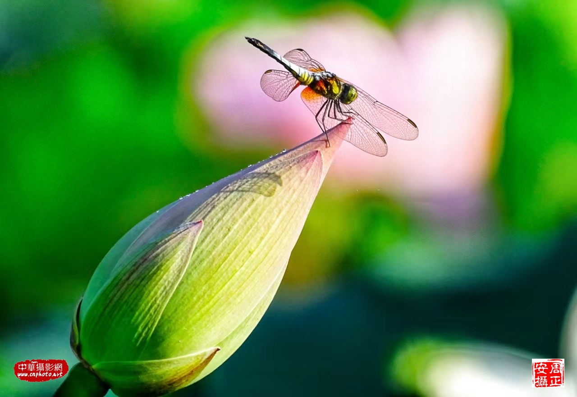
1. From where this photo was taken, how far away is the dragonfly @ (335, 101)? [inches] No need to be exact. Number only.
8
